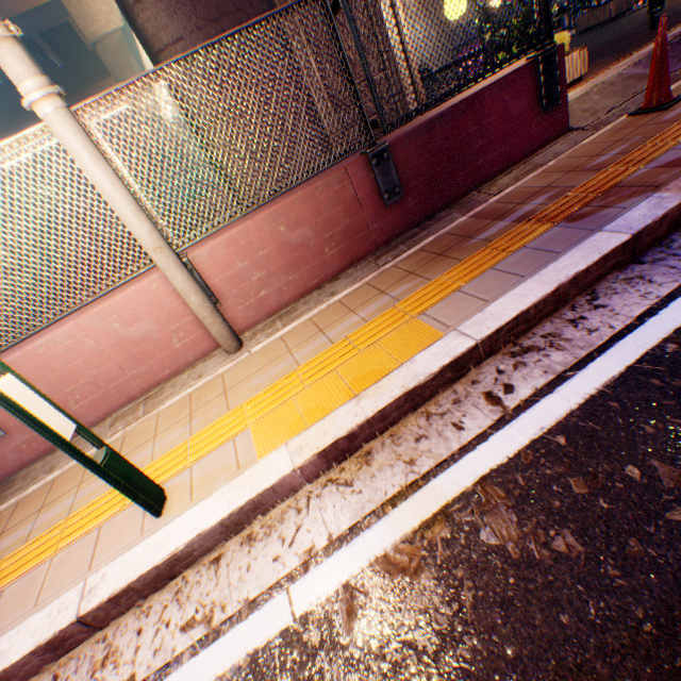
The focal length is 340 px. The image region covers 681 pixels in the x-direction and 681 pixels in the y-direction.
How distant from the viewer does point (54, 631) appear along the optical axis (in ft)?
5.96

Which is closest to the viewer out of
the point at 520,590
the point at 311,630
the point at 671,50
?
the point at 520,590

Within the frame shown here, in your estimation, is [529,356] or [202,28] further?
[202,28]

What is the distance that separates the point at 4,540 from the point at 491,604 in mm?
3545

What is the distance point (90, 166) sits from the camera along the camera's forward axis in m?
2.54

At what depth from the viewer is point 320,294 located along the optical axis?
373 centimetres

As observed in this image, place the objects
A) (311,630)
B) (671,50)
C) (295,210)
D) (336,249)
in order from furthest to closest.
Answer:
(671,50) > (336,249) > (295,210) > (311,630)

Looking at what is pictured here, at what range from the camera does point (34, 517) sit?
108 inches

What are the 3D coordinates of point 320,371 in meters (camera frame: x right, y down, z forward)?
(-0.15, 0.24, 2.65)

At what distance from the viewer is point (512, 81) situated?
12.6 feet

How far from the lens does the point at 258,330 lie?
144 inches

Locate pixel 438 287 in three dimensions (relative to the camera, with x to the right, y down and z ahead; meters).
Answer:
(0.83, -0.45, 2.88)

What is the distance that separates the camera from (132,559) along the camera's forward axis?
198 centimetres

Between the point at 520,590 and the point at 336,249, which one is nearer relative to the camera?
the point at 520,590

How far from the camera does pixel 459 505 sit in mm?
1658

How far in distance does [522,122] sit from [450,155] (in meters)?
1.07

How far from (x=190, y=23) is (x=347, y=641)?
5578 mm

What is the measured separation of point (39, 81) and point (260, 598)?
3.48m

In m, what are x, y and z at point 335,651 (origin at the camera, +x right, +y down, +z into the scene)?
(-0.02, 1.29, 1.42)

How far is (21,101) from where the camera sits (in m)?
17.7

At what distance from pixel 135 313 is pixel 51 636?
7.88ft

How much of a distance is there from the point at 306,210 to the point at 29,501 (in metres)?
3.69

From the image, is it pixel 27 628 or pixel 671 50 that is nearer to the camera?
pixel 27 628
